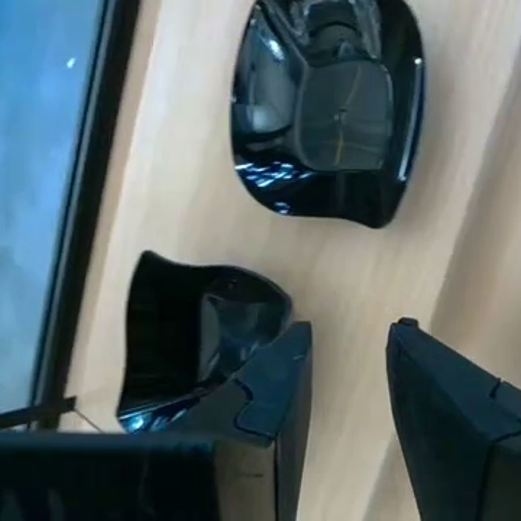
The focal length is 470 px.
How far does the rounded plate at pixel (327, 107) lie from the point of view of this shot? Use inches.
Answer:
7.0 inches
Tell me whether the hand should shift up or down, as the wrist camera sees it, to point at the rounded plate at pixel (327, 107).
Answer:
Up
